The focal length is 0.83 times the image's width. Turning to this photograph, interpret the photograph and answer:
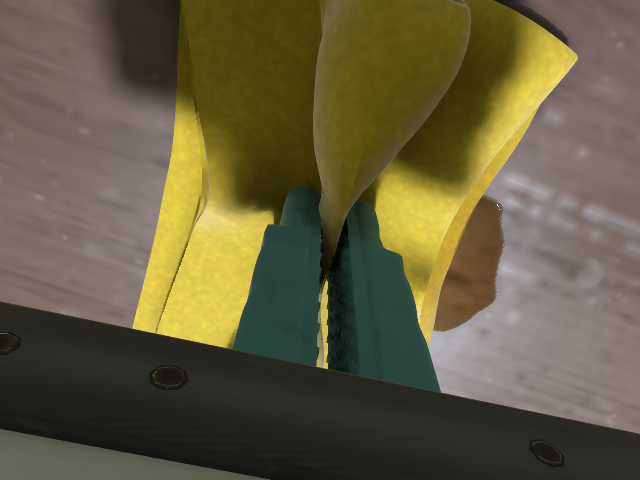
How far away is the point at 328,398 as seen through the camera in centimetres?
7.1

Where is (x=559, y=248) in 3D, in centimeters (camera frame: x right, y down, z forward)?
(8.5, 0.3, 19.1)

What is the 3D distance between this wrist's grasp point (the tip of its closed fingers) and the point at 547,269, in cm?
8.3

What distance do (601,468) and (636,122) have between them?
0.454 feet

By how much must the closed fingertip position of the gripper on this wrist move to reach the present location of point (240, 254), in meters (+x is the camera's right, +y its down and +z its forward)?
(-0.030, 0.010, 0.002)

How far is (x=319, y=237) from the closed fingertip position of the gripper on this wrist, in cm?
4.0

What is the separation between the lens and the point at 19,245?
19.5 cm

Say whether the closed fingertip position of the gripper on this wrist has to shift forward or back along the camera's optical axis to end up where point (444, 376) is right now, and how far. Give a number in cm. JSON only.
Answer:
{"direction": "forward", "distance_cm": 2.9}

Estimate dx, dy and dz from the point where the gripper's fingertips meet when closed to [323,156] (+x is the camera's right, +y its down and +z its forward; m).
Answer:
(-0.001, -0.018, -0.041)

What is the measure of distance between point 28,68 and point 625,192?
200 millimetres

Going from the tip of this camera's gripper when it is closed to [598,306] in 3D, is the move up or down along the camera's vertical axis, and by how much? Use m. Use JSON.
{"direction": "down", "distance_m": 0.030}

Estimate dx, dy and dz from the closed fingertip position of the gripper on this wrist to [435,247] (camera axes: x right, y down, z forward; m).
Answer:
(0.039, 0.007, 0.002)

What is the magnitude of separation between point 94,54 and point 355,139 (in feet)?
0.30

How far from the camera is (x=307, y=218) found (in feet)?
0.51

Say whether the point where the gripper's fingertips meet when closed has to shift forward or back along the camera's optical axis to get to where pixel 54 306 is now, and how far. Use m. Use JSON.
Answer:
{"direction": "forward", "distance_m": 0.019}

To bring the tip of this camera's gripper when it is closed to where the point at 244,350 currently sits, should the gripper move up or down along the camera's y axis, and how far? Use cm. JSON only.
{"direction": "down", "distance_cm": 2.4}

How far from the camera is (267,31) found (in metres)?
0.16

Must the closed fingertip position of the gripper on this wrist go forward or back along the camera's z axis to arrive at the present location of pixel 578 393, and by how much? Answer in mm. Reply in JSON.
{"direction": "forward", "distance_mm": 31}

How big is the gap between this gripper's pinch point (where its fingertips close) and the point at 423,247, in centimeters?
3.5

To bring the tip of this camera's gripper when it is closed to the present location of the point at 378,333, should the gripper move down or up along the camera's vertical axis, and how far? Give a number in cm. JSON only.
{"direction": "down", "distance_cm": 2.3}
